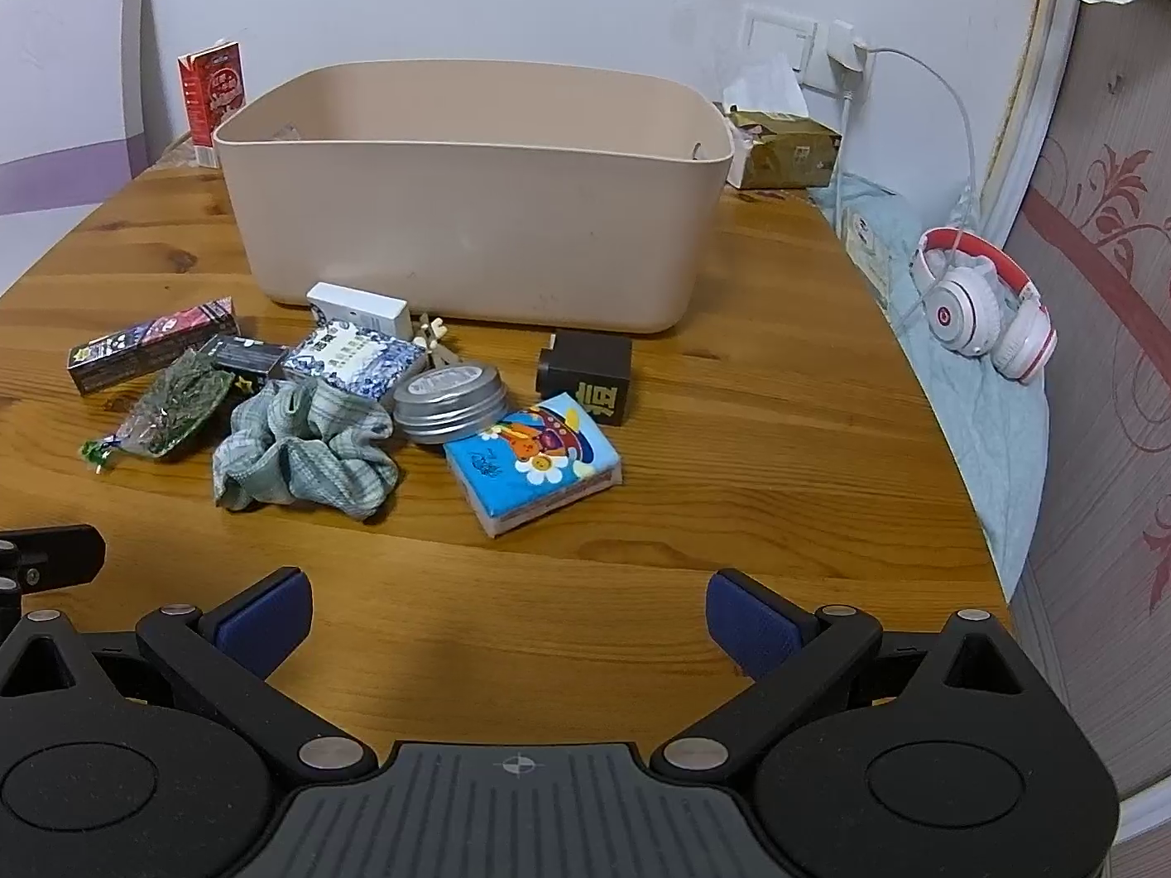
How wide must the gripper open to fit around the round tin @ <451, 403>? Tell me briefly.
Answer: It's about 5.2 centimeters across.
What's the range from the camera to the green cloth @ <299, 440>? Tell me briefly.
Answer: Around 24.5 centimeters.
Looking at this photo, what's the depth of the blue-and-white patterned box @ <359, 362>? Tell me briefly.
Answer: I'd estimate 30.2 centimeters.
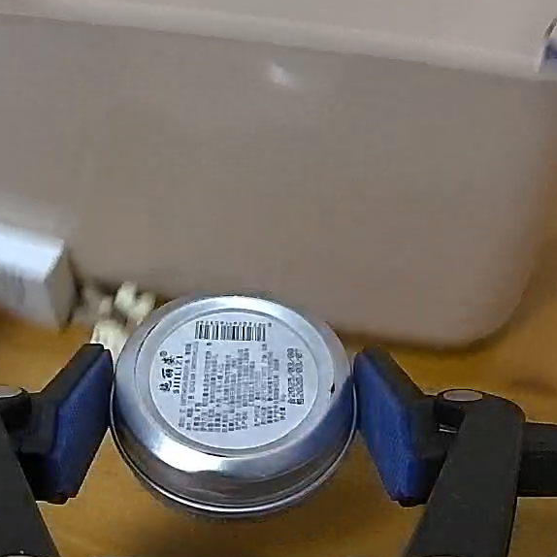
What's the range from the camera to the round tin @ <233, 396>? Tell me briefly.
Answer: Around 12.8 centimeters.
